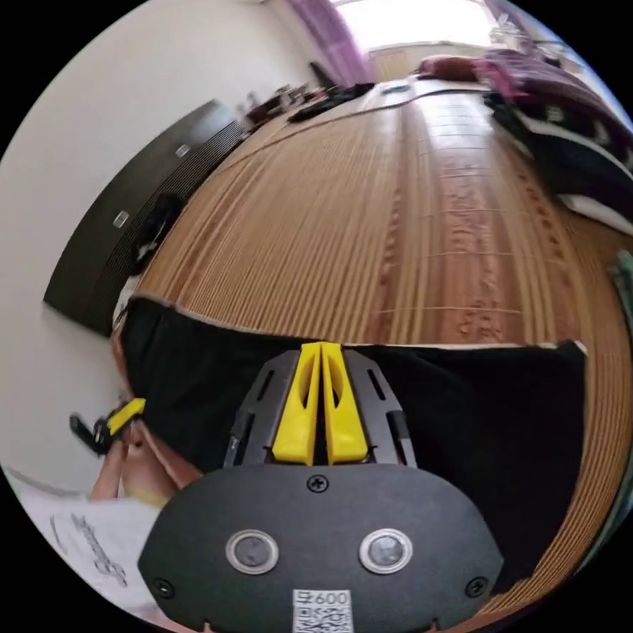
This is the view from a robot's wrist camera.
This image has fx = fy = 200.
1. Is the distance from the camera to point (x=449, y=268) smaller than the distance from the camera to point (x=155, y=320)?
Yes
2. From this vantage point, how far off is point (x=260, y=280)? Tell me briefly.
Point (x=260, y=280) has a depth from the camera of 422 mm.
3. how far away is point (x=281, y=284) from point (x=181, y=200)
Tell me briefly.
The segment joining point (x=181, y=200) and point (x=281, y=284) has a length of 1550 mm.
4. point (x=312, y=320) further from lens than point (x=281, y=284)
No
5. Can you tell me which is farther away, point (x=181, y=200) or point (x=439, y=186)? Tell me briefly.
Between point (x=439, y=186) and point (x=181, y=200), the one that lies farther from the camera is point (x=181, y=200).
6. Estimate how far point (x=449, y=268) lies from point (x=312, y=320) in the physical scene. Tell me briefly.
Straight-line distance, point (x=312, y=320) to point (x=449, y=268): 212 mm.
